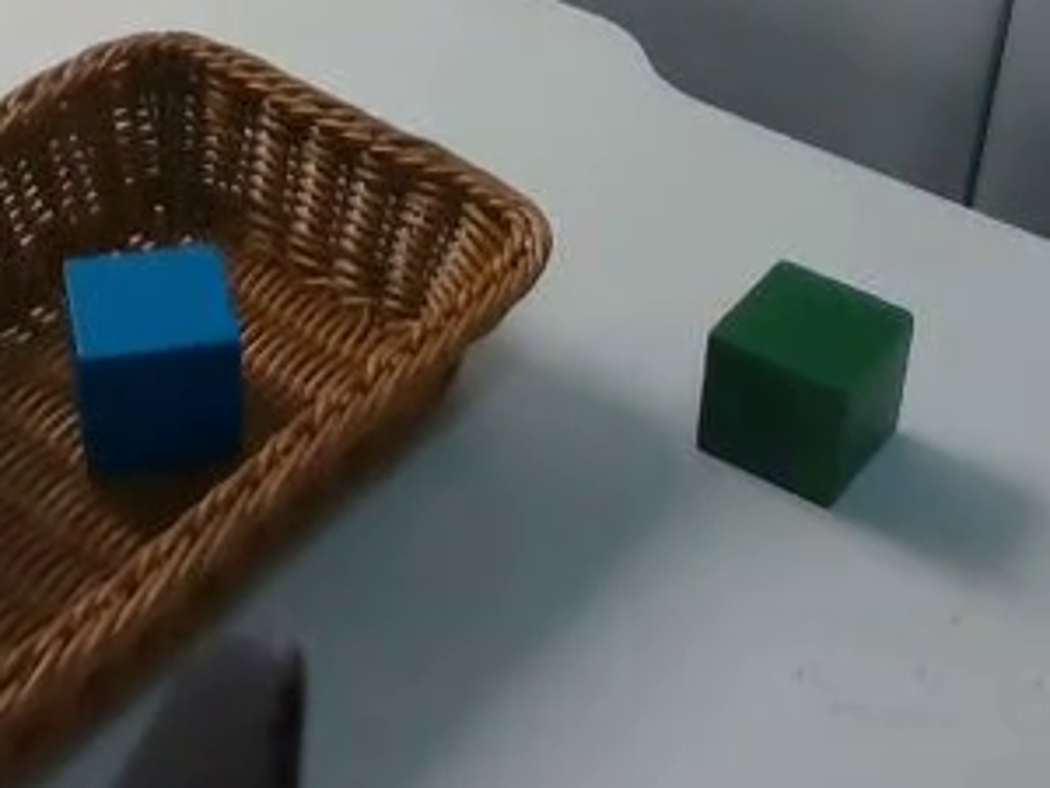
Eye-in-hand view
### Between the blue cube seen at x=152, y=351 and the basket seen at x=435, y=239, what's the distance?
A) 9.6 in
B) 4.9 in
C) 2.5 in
B)

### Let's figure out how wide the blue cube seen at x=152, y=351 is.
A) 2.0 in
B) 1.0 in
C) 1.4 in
A)

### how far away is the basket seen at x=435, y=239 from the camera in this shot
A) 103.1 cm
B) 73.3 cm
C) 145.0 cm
B)

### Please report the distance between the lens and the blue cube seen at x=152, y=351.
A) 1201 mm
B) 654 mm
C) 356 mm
B)

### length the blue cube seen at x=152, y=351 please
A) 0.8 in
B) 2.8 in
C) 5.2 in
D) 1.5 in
B)

